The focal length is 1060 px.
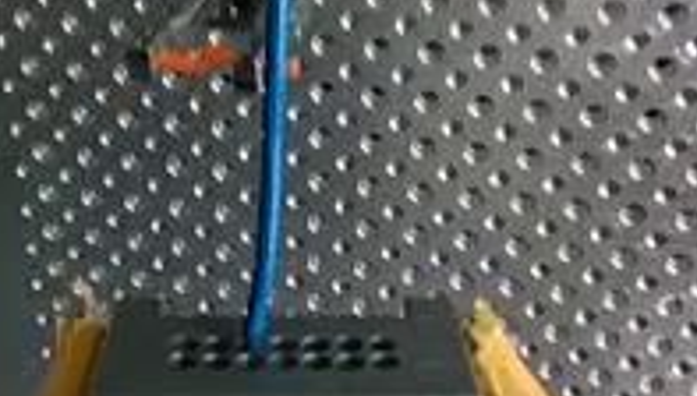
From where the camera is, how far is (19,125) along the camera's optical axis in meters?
0.441

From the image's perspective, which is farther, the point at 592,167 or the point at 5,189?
the point at 5,189

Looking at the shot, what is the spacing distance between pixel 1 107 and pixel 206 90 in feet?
0.299

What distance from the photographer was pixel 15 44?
0.421m

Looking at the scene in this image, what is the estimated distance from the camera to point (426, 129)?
0.411 metres

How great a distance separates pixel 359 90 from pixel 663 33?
109 mm

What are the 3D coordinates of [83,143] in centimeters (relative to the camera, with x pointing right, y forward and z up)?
(-11.1, 43.9, 2.3)

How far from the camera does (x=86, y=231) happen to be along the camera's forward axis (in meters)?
0.462

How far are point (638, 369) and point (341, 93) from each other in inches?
6.69

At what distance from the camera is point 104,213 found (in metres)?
0.455

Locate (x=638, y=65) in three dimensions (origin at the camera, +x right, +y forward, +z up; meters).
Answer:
(0.102, 0.385, 0.047)

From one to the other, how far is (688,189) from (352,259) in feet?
0.437

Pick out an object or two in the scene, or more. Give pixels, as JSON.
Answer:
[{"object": "clip", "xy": [196, 54]}, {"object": "blue cable", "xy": [267, 192]}]

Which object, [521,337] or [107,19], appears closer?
[107,19]

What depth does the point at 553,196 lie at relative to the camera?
41.7 centimetres

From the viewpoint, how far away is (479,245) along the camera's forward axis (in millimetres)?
433

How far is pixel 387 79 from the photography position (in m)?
0.403
